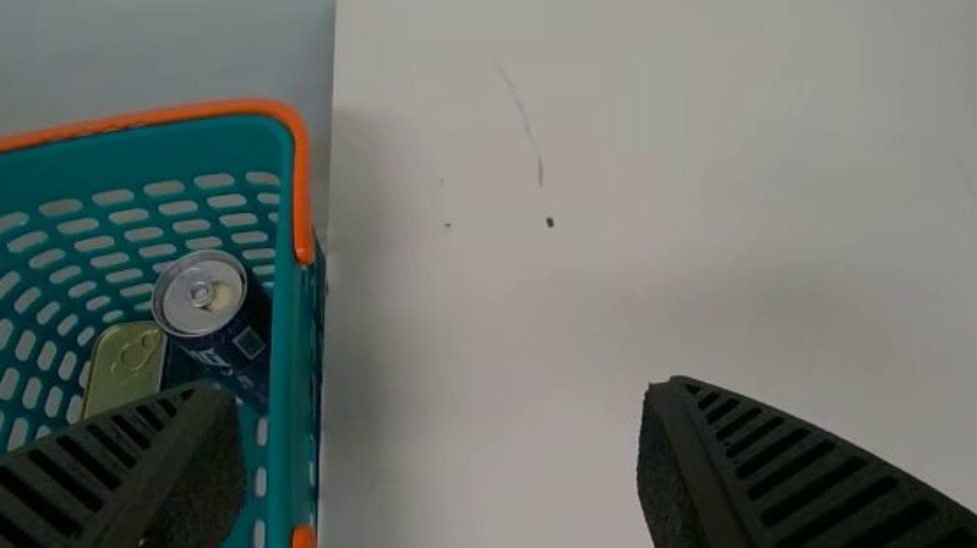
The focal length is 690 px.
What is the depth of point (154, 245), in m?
0.478
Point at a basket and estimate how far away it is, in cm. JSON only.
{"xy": [57, 224], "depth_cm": 44.7}
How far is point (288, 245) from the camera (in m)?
0.319
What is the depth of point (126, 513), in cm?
8.4
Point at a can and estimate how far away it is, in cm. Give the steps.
Location: (210, 307)
Edges: (198, 360), (262, 289)
Span in the image = sqrt((262 - 198)^2 + (360 - 289)^2) = 96 px
Real span: about 5.2 cm
Distance = focal length * real span / span in the image = 690 * 5.2 / 96 = 37.4 cm
